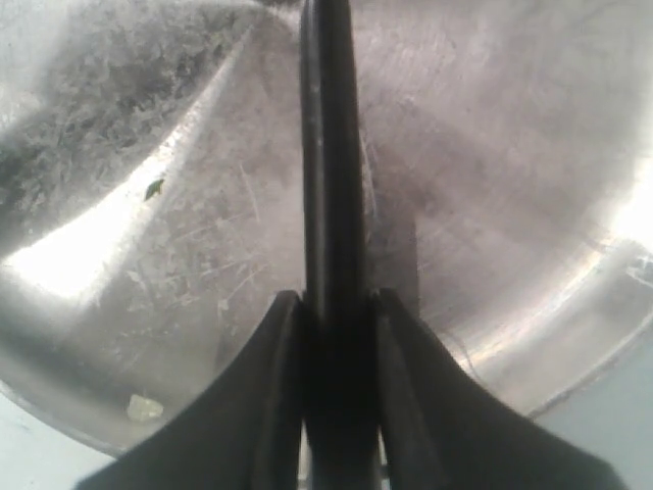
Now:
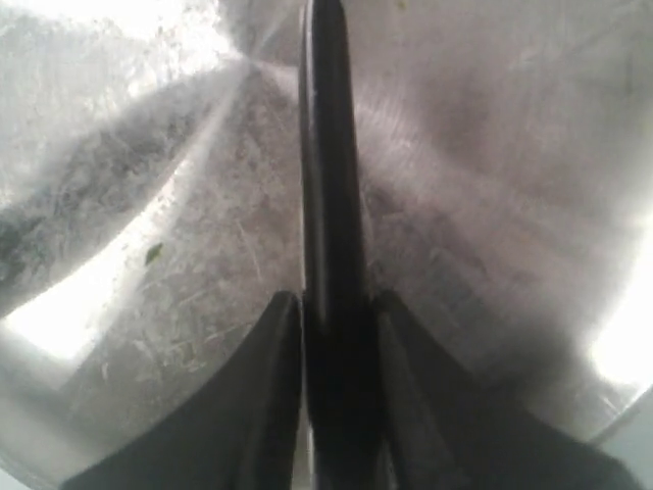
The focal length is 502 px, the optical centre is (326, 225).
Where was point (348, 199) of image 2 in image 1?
moved
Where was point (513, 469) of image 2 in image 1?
on the gripper
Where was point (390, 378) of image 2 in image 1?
on the gripper
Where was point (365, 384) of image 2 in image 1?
on the gripper
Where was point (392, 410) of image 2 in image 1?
on the gripper
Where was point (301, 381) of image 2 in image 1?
on the gripper
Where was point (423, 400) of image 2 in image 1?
on the gripper
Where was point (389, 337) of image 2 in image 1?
on the gripper
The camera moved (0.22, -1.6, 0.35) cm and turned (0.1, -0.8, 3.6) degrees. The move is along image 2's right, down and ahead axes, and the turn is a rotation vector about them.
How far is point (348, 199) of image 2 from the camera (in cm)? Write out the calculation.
In image 1: it moved, so can't triangulate
Depth by eye ~ 11.7 cm
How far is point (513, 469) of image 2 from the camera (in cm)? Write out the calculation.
In image 1: it moves with the camera, so can't triangulate
Depth by eye ~ 6.0 cm
